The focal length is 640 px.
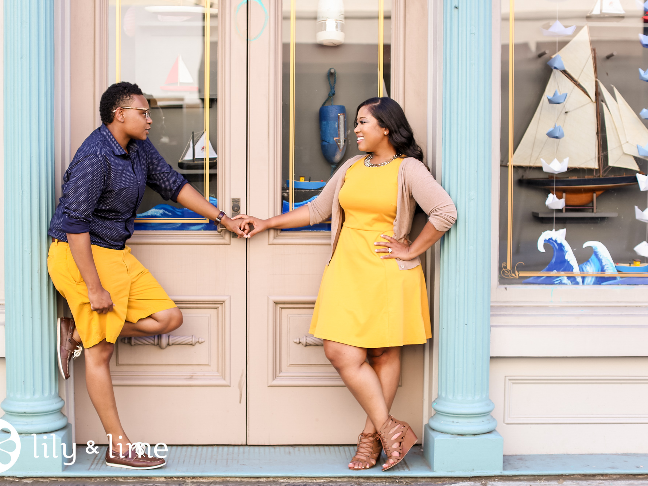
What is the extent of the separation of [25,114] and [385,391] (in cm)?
224

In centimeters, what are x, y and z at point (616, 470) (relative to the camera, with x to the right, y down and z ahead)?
(148, 115, 326)

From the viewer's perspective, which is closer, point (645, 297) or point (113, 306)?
point (113, 306)

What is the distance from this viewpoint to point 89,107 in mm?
3391

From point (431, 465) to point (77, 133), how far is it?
8.27 feet

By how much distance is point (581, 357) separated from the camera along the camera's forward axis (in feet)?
11.3

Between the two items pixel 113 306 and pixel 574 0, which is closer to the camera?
pixel 113 306

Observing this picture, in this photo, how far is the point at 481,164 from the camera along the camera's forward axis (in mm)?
3184

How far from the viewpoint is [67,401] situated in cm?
334

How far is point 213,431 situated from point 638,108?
2978 mm

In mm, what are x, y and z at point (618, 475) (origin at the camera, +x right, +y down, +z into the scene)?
(1479, 1170, 3257)

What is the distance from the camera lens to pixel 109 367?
3.29m

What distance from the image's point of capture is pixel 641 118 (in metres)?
3.65

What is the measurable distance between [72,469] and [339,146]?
7.11 feet

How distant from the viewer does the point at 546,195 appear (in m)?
3.61

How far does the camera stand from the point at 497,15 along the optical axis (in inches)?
137

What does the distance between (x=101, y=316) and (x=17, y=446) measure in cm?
77

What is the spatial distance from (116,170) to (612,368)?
2.75 m

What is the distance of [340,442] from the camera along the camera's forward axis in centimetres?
355

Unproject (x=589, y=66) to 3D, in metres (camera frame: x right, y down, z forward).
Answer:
(1.47, -0.98, 3.60)
